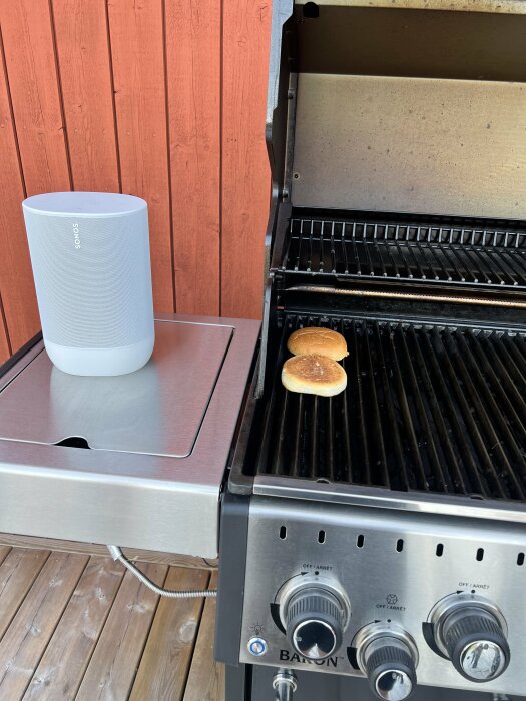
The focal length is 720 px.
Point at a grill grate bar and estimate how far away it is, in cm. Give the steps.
Pixel: (468, 415)
Edge pixels: (436, 330), (500, 495)
Size in the image = √((500 − 436)² + (495 − 330)²) = 177 px
Real size ≈ 22.3 cm
Distance from the camera = focal length × real size ÷ size in the image = 720 × 22.3 ÷ 177 = 90.7 cm
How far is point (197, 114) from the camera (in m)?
1.34
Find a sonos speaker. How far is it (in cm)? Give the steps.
Pixel: (92, 278)
Edge pixels: (76, 192), (108, 373)
Size in the image = √((108 − 76)² + (373 − 192)²) = 184 px
Real size ≈ 24.7 cm
Distance from the camera = focal length × real size ÷ size in the image = 720 × 24.7 ÷ 184 = 96.7 cm
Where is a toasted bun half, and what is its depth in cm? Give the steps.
Pixel: (314, 376)
Edge pixels: (282, 371), (346, 380)
Size in the image = √((346 − 282)² + (380 − 371)²) = 65 px
Real size ≈ 8.8 cm
Distance from the camera = focal length × real size ÷ size in the image = 720 × 8.8 ÷ 65 = 97.5 cm
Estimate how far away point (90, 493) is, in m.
0.85
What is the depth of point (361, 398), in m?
0.98
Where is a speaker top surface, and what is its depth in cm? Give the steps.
Pixel: (84, 204)
Edge pixels: (22, 203), (146, 204)
Size in the image = √((146 − 22)² + (204 − 203)²) = 124 px
Real size ≈ 16.7 cm
Distance from the camera = focal length × real size ÷ size in the image = 720 × 16.7 ÷ 124 = 97.0 cm
